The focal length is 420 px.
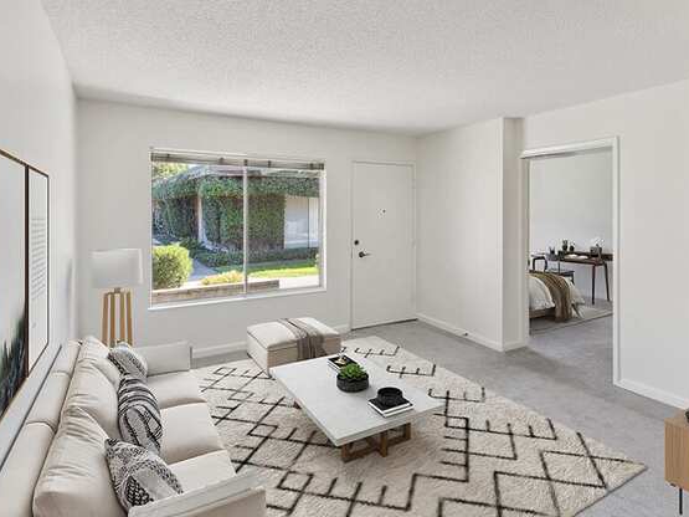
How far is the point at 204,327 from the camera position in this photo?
4425 mm

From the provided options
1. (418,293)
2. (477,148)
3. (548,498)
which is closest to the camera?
(548,498)

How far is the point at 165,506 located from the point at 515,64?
3.10 metres

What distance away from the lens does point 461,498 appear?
209cm

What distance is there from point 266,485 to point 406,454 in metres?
0.82

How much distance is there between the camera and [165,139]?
4134 mm

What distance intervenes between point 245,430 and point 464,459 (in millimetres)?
1403

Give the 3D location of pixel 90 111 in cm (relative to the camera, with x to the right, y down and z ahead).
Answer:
(-225, -130, 381)

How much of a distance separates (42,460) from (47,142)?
1677 millimetres

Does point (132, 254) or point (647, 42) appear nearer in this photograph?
point (647, 42)

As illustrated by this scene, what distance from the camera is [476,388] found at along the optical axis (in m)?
3.45

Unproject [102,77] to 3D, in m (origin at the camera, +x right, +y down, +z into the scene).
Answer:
(-1.80, -1.34, 3.20)

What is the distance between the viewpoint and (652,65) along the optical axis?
281 cm

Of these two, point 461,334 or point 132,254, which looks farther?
point 461,334

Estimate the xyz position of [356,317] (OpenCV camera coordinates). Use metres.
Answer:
(0.16, 0.75, 5.38)

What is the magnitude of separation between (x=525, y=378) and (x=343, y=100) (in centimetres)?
293

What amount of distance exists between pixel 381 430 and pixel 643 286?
2.59 m

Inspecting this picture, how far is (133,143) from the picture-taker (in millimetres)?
4003

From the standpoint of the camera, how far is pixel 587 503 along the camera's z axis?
2.02m

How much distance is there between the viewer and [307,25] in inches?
91.6

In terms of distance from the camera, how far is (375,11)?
7.13 ft

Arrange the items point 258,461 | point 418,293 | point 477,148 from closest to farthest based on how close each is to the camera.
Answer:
1. point 258,461
2. point 477,148
3. point 418,293

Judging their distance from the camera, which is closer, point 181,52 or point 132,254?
point 181,52
